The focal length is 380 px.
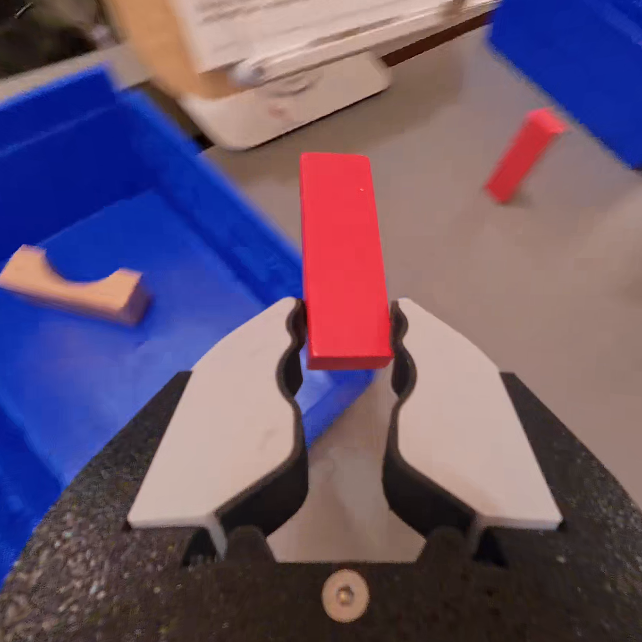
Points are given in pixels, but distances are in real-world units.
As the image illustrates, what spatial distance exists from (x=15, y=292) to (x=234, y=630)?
34.0 cm

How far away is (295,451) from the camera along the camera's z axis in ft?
0.24

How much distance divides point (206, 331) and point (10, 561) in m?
0.18

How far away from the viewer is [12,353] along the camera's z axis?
303 mm

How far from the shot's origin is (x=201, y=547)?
0.06 meters

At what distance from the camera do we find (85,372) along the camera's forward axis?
301mm

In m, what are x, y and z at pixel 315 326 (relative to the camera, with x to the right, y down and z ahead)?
(-0.001, 0.002, 0.128)

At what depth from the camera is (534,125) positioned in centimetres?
32.9

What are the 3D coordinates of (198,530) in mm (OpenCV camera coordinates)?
(-19, 34, 61)

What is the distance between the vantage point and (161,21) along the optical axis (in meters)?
0.27

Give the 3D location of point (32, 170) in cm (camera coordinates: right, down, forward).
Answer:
(-21.0, -10.9, 30.2)

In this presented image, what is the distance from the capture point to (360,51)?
334mm

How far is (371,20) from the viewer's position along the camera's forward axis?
327 millimetres

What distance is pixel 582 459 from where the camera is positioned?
6.7 centimetres

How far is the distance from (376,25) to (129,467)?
391 mm
